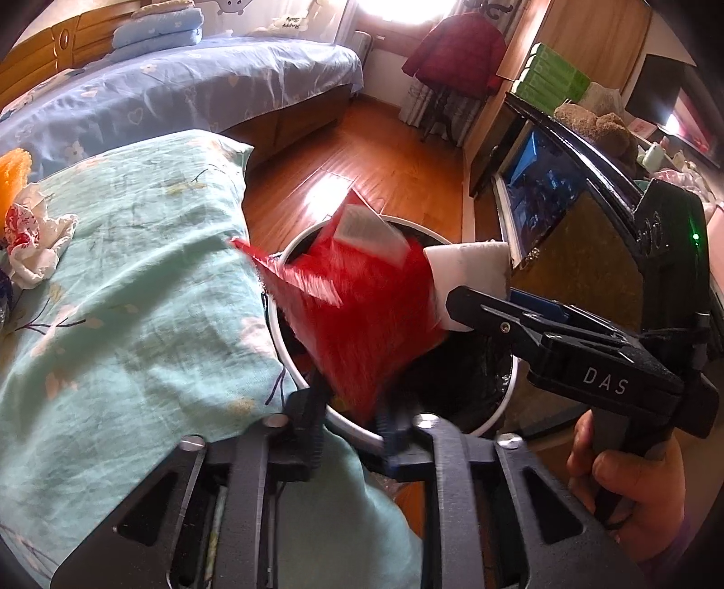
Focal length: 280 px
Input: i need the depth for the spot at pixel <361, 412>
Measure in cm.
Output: 9.2 centimetres
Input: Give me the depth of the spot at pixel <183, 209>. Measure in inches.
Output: 6.7 inches
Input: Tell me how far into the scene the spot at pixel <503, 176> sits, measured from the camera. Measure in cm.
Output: 85.9 centimetres
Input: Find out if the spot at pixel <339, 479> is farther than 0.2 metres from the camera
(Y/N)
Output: N
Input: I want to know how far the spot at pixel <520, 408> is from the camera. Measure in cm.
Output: 36.2 centimetres
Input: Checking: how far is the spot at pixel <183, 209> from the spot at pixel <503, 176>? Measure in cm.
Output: 106.0 centimetres
